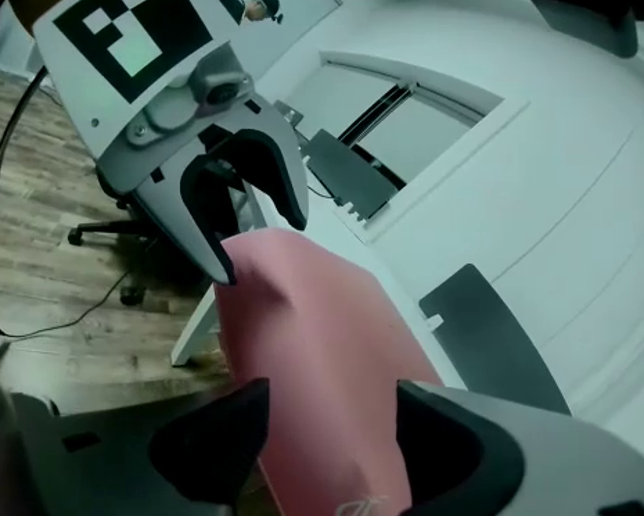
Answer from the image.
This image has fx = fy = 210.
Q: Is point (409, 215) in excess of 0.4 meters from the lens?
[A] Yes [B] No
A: [A] Yes
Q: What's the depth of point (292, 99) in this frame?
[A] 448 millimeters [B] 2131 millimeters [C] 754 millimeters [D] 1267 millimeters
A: [B] 2131 millimeters
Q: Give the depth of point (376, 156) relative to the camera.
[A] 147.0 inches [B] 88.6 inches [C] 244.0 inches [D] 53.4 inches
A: [D] 53.4 inches
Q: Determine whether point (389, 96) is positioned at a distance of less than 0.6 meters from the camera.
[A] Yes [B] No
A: [B] No
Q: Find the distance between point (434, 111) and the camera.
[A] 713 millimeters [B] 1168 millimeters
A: [B] 1168 millimeters
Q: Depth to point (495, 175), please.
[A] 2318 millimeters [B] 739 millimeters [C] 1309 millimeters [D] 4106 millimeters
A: [B] 739 millimeters
